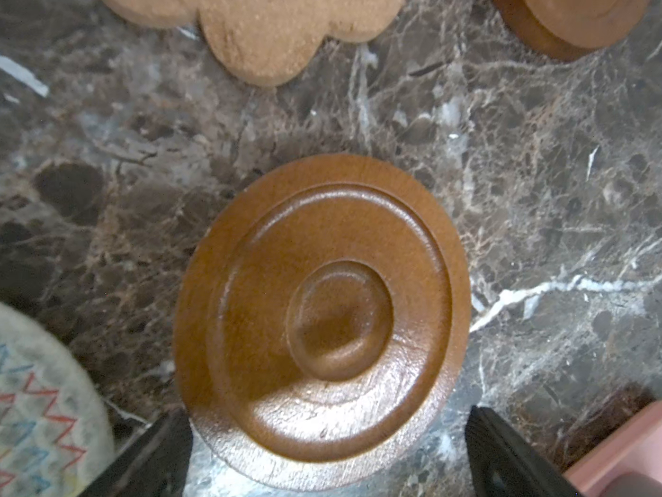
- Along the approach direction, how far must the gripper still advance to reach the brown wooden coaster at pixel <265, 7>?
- roughly 5.7 cm
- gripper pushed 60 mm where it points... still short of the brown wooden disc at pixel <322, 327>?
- no
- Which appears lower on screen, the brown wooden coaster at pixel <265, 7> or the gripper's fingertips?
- the gripper's fingertips
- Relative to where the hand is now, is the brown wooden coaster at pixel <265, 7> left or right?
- left
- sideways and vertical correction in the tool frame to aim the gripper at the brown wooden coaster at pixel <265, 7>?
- left 1.8 cm, up 10.5 cm
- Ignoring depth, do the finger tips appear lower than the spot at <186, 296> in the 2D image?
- yes
